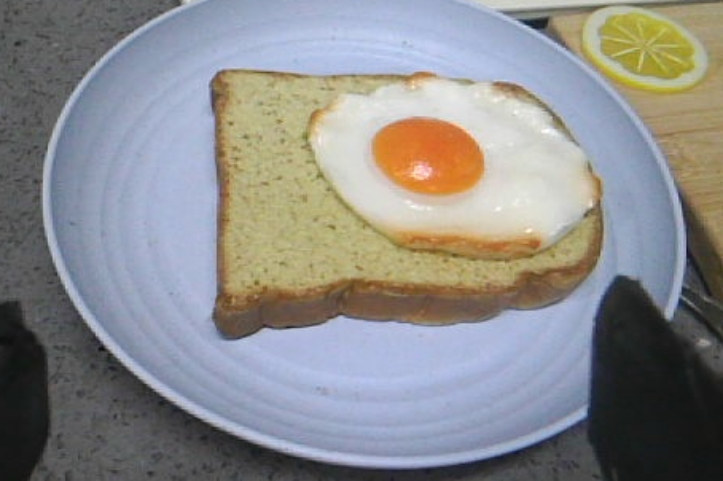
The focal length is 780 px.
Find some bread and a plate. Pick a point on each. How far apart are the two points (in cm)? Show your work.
Bread: at (300, 262), depth ≈ 25.6 cm
Plate: at (343, 391), depth ≈ 24.9 cm
Offset in the image plane ≈ 4.3 cm
Depth offset = 25.6 − 24.9 = 0.7 cm
Distance = √(offset in the image plane² + depth offset²) = √(4.3² + 0.7²) = 4.4 cm
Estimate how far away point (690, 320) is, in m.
0.280
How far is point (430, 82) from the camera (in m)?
0.309
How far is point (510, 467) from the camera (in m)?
0.243
